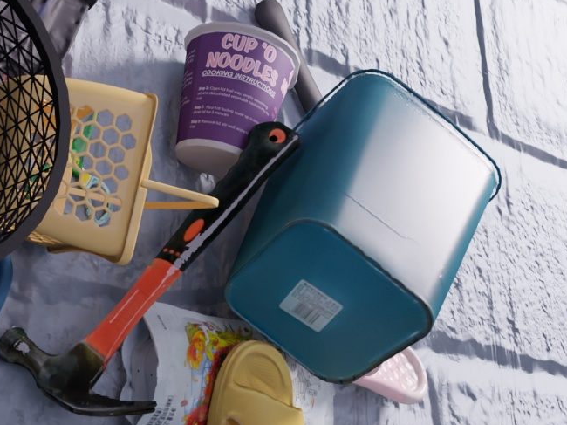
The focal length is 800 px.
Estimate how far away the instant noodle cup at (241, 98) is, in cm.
81.4
